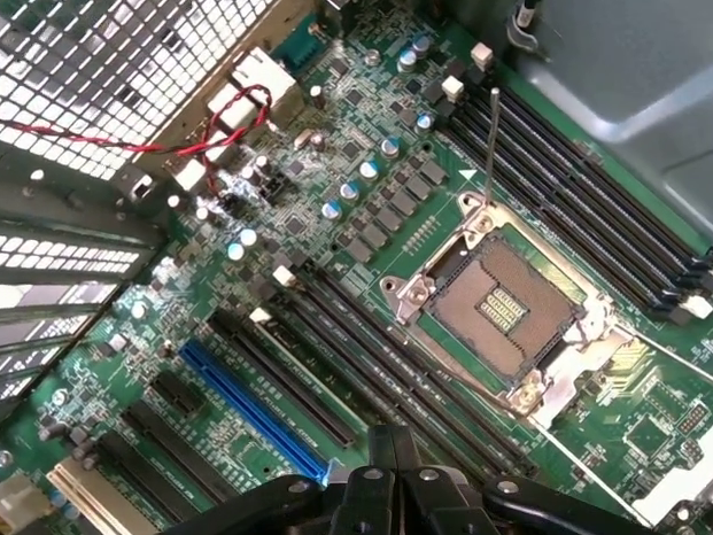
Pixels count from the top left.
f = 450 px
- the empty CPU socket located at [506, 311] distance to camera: 21.7 cm
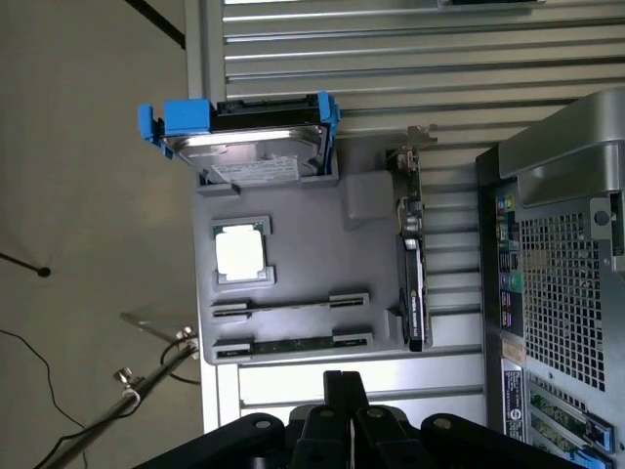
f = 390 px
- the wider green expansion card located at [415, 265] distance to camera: 29.3 cm
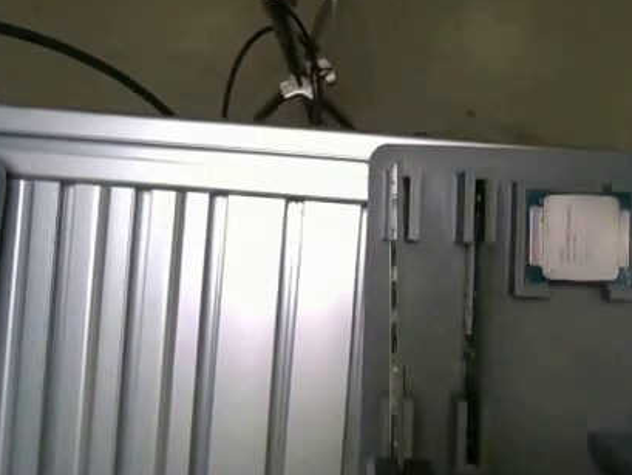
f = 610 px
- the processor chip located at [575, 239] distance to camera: 29.3 cm
